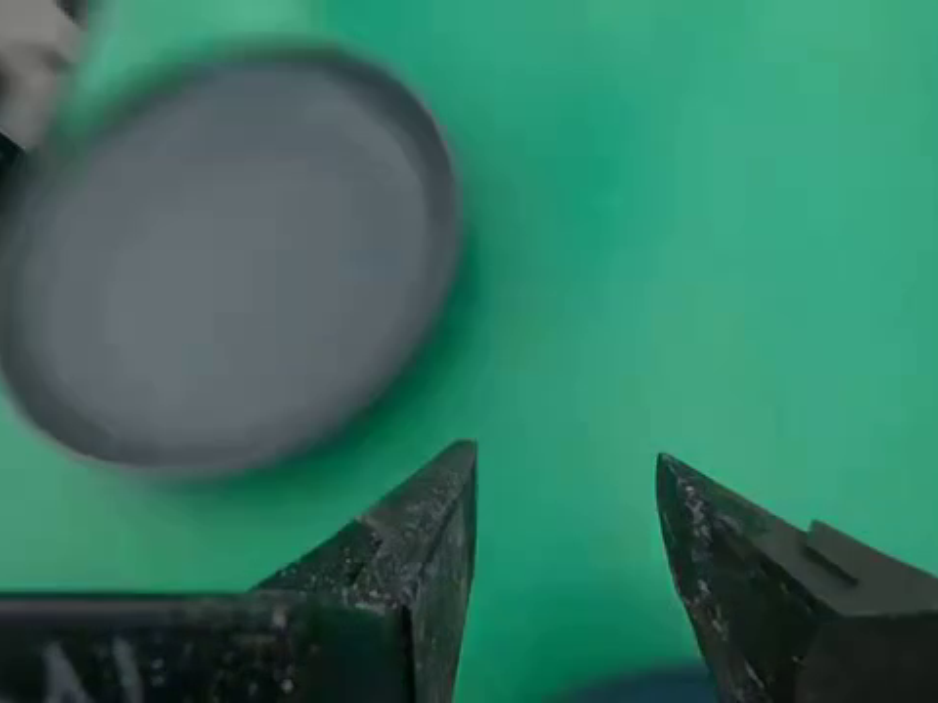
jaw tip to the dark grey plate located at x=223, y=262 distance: 20.4 cm
